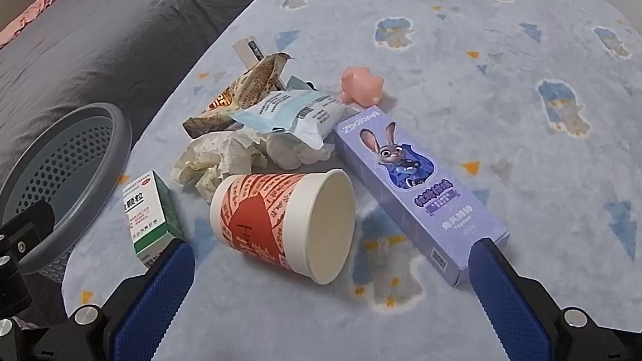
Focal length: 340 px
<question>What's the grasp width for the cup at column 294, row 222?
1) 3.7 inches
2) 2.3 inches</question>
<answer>2)</answer>
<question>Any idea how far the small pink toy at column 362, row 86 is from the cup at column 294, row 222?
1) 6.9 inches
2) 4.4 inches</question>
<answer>1)</answer>
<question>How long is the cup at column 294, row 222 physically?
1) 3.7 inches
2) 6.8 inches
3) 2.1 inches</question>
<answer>1)</answer>
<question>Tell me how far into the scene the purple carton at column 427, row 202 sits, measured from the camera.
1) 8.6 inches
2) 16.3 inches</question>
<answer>1)</answer>
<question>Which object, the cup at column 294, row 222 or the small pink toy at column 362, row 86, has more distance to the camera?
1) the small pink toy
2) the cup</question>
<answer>1)</answer>
